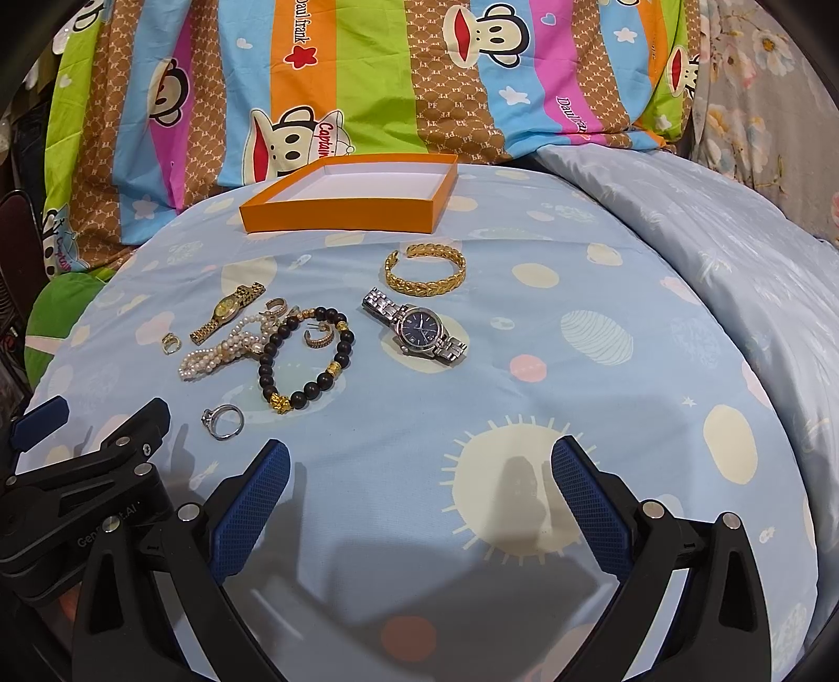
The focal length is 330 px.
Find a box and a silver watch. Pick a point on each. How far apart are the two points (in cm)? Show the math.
Box: pixel (304, 204), depth ~ 27.6 cm
Silver watch: pixel (420, 332), depth ~ 17.1 cm
Gap across the image ~ 17.3 cm
Depth gap = 27.6 - 17.1 = 10.5 cm
Distance = sqrt(gap across the image**2 + depth gap**2) = sqrt(17.3**2 + 10.5**2) = 20.2 cm
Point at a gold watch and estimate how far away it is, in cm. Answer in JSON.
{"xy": [231, 304], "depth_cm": 20.6}
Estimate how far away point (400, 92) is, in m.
0.463
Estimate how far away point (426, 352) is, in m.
0.171
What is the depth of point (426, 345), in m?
0.169
